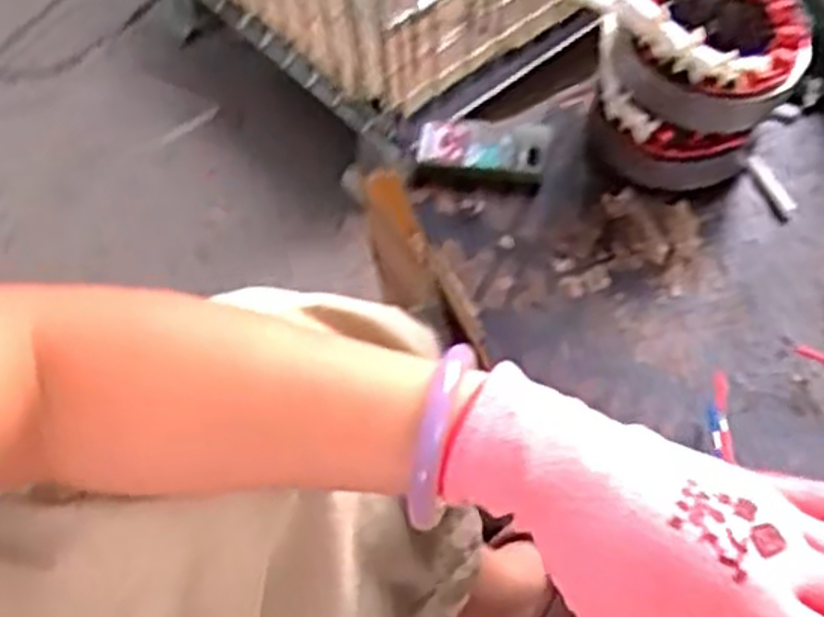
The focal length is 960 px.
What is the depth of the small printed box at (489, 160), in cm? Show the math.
Edge pixels: (412, 151), (546, 158)
Actual size ≈ 7.1 cm
Size in the image = √((546 - 412)² + (158 - 151)²) = 134 px
Depth = focal length × actual size / size in the image = 960 × 7.1 / 134 = 50.9 cm
